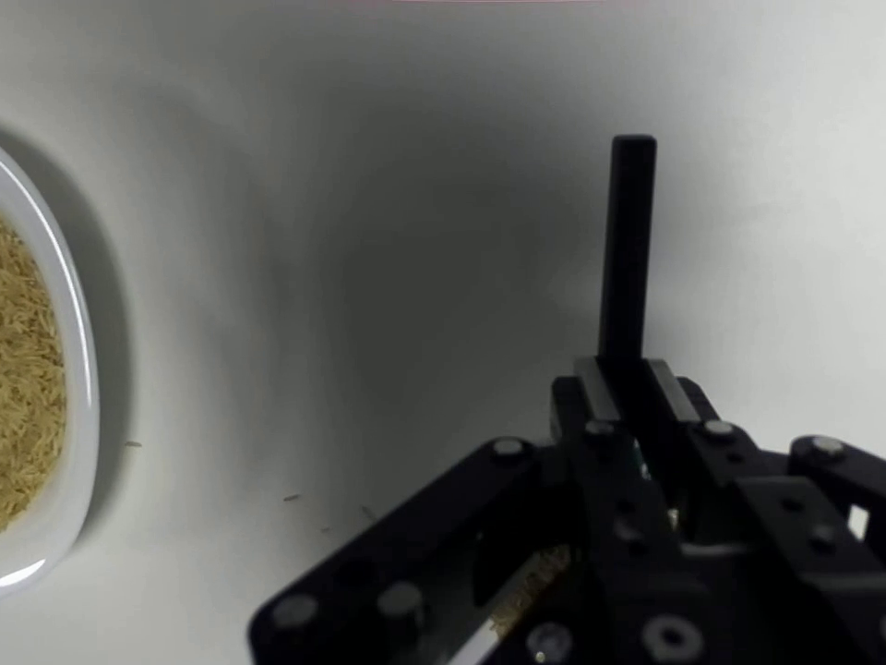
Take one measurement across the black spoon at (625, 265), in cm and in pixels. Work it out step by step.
True span ≈ 5.4 cm
Edge pixels: (619, 362), (634, 135)
Span in pixels = √((634 - 619)² + (362 - 135)²) = 227 px
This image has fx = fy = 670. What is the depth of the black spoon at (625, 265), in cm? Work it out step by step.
Depth = focal length × true span / span in pixels = 670 × 5.4 / 227 = 15.9 cm
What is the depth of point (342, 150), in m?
0.267
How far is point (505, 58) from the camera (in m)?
0.254
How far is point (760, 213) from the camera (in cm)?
25.7
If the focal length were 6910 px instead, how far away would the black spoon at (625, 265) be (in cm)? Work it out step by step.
Depth = focal length × true span / span in pixels = 6910 × 5.4 / 227 = 164.4 cm
